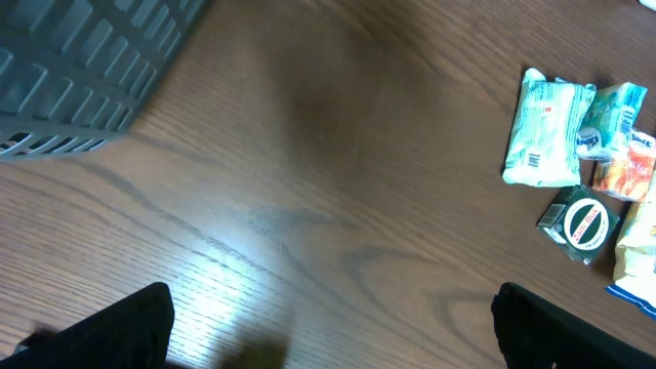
Question: I'd like to know the distance between the green packet at <577, 221> and the teal packet at <609, 121>.
Answer: 10.7 centimeters

Question: How wide is the green packet at <577, 221>, for grasping purposes?
Answer: 6.9 centimeters

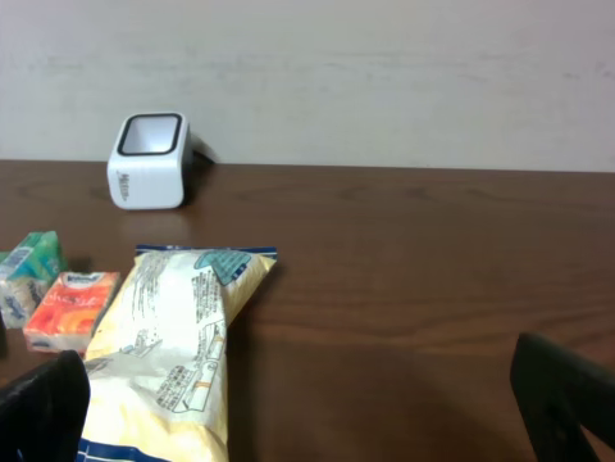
Question: I'd like to know the distance between the orange packet at <78, 297> and the teal packet at <21, 280>.
Answer: 4.5 centimeters

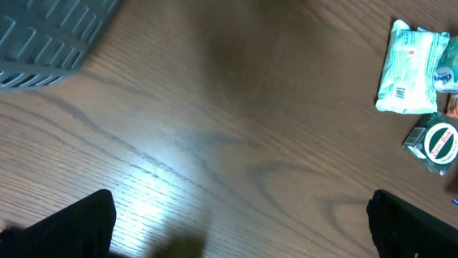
Question: I'd like to know the distance between the green packet at <434, 141> and the chip bag at <417, 46>.
Answer: 13.1 centimeters

